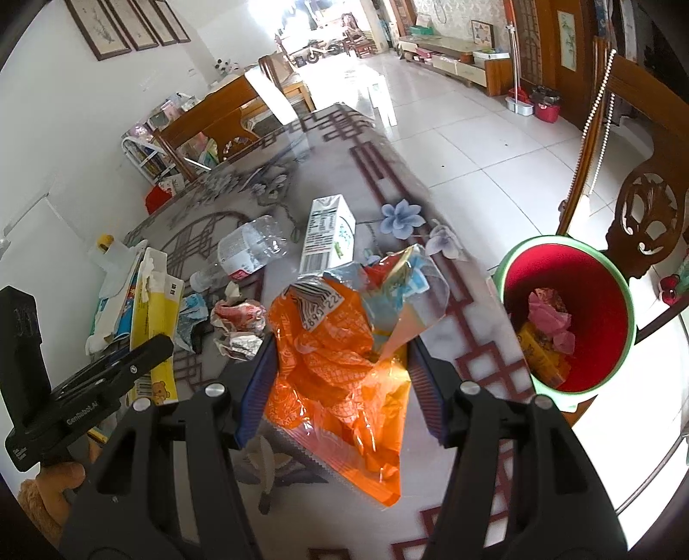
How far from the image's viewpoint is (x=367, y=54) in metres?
3.54

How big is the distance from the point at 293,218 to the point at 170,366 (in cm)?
29.0

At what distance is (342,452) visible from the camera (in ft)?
0.31

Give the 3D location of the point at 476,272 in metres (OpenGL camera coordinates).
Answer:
(0.141, -0.002, -0.255)

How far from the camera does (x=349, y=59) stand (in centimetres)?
367.7

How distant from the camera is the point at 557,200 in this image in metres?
1.02

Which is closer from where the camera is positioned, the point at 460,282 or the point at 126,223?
the point at 460,282

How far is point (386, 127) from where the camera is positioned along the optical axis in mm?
1862

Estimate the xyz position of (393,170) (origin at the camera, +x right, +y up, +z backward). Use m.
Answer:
(0.078, 0.151, -0.379)

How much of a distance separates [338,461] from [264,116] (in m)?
2.16

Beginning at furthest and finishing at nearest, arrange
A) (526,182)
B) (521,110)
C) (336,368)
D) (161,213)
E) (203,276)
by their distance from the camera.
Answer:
(521,110) → (526,182) → (161,213) → (203,276) → (336,368)

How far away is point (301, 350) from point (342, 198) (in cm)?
23.5

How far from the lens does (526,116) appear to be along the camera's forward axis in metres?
1.43

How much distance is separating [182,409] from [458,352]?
8.70 inches

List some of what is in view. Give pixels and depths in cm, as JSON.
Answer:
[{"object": "crumpled orange wrapper", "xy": [336, 378], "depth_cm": 9.7}]

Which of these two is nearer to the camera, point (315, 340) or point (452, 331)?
point (315, 340)

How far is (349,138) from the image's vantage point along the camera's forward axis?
478 mm

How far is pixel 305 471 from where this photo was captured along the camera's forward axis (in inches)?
7.90
